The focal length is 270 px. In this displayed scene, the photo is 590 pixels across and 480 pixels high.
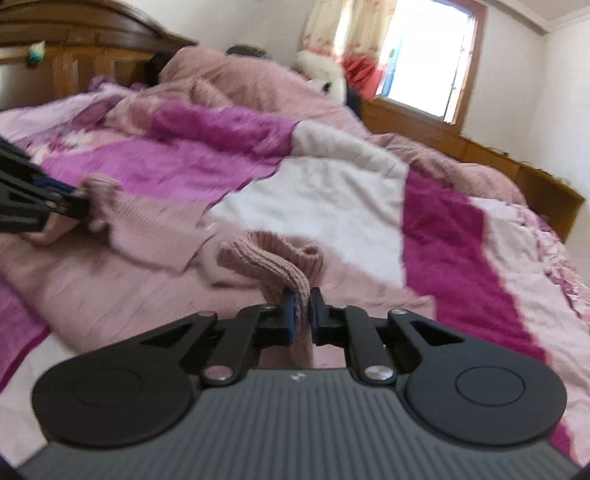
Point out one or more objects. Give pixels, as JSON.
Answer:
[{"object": "window", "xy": [431, 52]}, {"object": "wooden headboard", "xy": [73, 55]}]

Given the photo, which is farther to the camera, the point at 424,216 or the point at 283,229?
the point at 424,216

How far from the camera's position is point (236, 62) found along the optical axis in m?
0.979

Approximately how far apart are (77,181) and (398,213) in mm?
577

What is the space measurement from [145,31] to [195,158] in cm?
142.9

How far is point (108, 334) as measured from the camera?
0.132 metres

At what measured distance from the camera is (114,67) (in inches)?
40.86

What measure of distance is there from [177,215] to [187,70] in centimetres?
104.7

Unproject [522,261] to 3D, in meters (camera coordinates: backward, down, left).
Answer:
(-0.420, 0.068, -0.457)

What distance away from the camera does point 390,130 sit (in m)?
2.126

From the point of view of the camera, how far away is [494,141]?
2181mm

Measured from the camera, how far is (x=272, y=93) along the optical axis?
97.5 centimetres

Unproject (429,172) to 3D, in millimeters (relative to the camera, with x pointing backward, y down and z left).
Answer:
(-644, -144, -337)

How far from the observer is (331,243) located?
35.6 centimetres

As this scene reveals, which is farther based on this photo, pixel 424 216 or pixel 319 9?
pixel 319 9

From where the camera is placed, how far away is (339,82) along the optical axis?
6.647ft

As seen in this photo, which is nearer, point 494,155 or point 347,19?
point 494,155

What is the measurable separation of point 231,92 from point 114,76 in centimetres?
79.2
